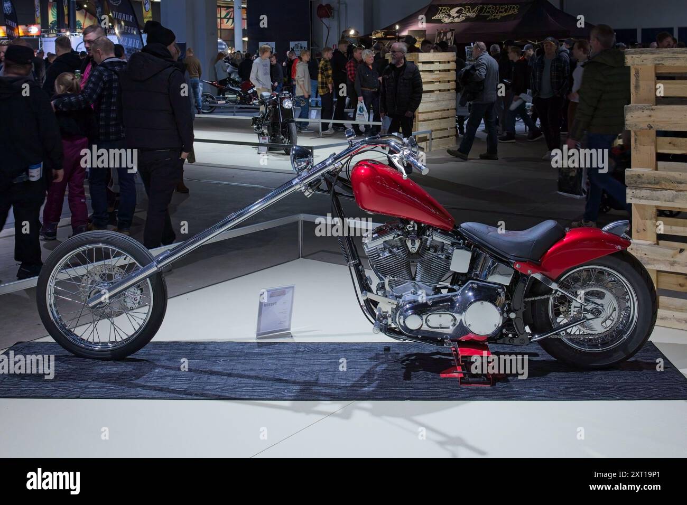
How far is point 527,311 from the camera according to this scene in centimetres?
379

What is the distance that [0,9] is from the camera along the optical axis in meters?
32.8

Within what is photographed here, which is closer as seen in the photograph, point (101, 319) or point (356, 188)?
point (356, 188)

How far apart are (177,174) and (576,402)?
11.6 feet

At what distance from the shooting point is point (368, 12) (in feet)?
85.1

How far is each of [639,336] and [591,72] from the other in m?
3.37

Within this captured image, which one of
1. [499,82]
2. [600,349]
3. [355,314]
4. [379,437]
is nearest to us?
[379,437]

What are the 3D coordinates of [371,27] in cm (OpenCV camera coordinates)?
(97, -783, 2631)

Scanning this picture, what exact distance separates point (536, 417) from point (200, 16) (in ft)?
80.1

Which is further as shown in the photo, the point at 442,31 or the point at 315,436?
the point at 442,31

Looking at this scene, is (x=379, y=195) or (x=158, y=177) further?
(x=158, y=177)

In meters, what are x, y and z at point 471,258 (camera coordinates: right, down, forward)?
(0.63, 0.03, 3.71)

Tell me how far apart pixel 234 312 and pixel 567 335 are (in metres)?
2.06

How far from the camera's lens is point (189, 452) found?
3055 millimetres

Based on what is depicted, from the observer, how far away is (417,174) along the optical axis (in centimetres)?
1041

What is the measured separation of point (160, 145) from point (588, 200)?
385 cm

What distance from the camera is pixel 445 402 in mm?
3494

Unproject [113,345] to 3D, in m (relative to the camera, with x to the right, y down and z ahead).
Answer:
(-1.20, 0.49, 3.96)

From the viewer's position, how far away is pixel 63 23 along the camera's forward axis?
21906 mm

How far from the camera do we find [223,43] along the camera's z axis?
3325 centimetres

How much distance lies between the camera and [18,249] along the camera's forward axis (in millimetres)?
5551

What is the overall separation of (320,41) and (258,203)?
24.1m

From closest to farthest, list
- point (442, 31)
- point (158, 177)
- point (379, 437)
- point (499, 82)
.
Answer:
point (379, 437) < point (158, 177) < point (499, 82) < point (442, 31)
